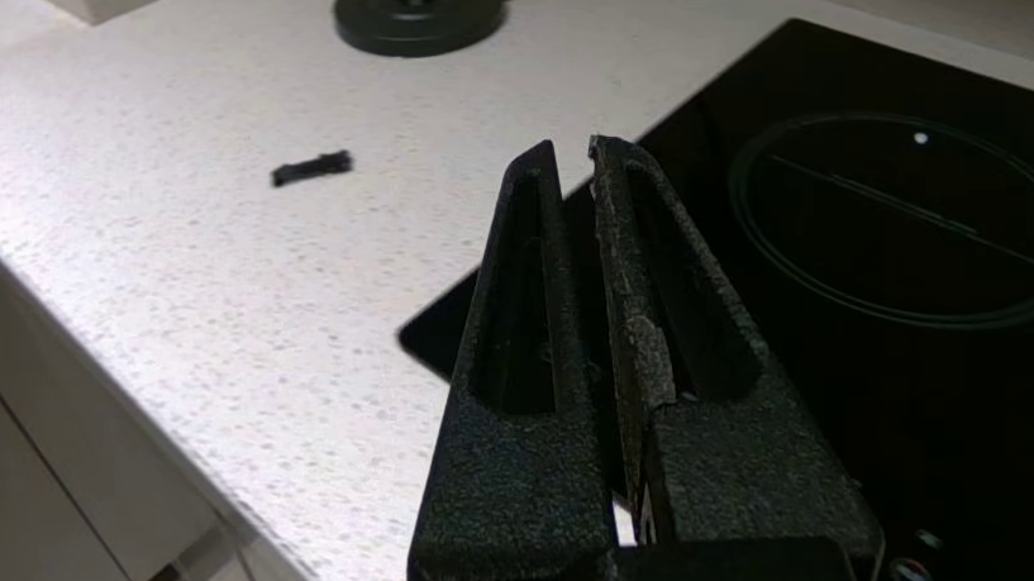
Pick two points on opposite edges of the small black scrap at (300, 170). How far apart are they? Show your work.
True size: about 5.0 cm
Edge pixels: (272, 177), (351, 160)
Size in the image = sqrt((351 - 272)^2 + (177 - 160)^2) = 81 px
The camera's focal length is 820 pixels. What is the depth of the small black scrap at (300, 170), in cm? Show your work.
Depth = focal length * true size / size in the image = 820 * 5.0 / 81 = 50.6 cm
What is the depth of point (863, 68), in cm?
58.2
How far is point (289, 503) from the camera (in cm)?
34.4
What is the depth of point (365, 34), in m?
0.636
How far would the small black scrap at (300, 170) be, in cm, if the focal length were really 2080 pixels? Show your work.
Depth = focal length * true size / size in the image = 2080 * 5.0 / 81 = 128.4 cm
